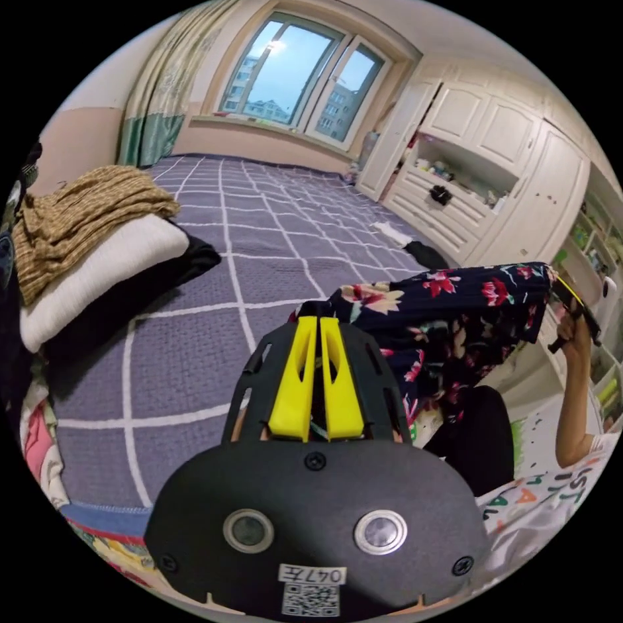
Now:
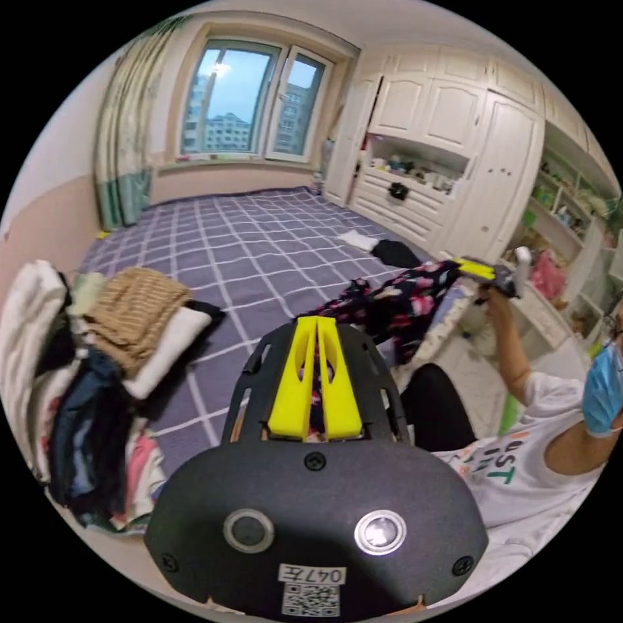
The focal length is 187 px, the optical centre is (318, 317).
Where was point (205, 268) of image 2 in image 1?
[211, 209]
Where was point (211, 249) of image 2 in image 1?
[224, 196]
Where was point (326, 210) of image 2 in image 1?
[358, 201]
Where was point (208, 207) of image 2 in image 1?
[233, 166]
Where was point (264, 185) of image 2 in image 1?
[297, 161]
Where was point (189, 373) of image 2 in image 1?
[130, 332]
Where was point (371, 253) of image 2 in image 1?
[405, 248]
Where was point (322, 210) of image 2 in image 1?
[353, 199]
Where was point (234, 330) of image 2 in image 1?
[225, 284]
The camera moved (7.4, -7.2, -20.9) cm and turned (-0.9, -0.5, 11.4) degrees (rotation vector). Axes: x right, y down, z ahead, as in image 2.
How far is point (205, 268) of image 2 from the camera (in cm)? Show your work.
Same point in image 1: (211, 209)
Lens distortion: too large to triangulate
Depth by eye ≈ 68.0 cm
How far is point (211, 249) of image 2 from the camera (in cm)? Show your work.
Same point in image 1: (224, 196)
Lens distortion: too large to triangulate
Depth by eye ≈ 78.2 cm
